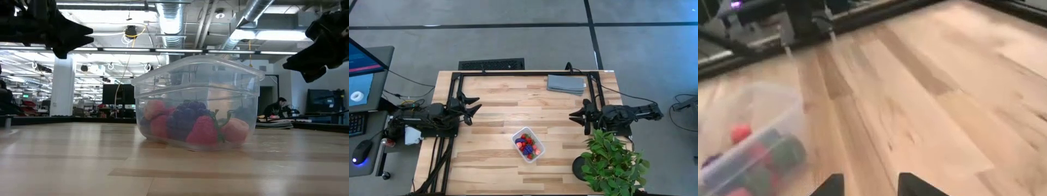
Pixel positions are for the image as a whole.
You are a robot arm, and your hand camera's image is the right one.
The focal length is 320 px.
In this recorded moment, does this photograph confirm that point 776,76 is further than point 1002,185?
Yes

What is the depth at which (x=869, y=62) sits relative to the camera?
1.899 ft

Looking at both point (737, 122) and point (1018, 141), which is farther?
point (737, 122)

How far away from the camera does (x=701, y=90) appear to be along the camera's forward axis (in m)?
0.656

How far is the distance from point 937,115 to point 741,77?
1.482ft

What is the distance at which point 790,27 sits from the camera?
2.466ft

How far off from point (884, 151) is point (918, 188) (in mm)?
270

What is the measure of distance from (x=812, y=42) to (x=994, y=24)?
378 millimetres

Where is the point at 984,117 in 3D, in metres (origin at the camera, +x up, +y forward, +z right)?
(-0.023, 0.374, 0.127)

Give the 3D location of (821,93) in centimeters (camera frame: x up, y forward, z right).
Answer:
(0.7, 51.6, -8.4)

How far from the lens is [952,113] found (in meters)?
0.393

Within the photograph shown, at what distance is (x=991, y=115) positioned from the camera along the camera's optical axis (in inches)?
14.76

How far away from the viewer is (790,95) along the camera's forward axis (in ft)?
1.089

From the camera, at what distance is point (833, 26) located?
0.734 m

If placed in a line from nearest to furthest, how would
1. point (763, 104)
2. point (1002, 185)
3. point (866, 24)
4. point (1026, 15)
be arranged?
point (1002, 185) < point (763, 104) < point (1026, 15) < point (866, 24)

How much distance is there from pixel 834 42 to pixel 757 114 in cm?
34.9

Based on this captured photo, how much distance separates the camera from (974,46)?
53.7 centimetres

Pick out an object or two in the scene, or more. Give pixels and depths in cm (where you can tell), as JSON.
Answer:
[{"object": "produce", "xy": [761, 182], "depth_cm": 31.1}, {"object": "clear tupperware", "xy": [714, 152]}]
